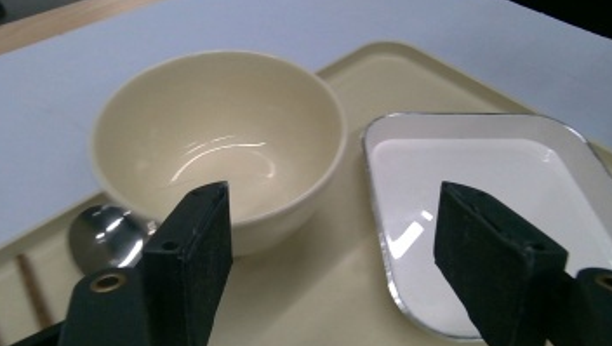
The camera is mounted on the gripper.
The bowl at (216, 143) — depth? around 0.250 metres
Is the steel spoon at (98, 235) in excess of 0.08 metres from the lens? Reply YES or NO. YES
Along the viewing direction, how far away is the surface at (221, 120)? around 0.243 metres
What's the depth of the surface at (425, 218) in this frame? around 0.232 metres
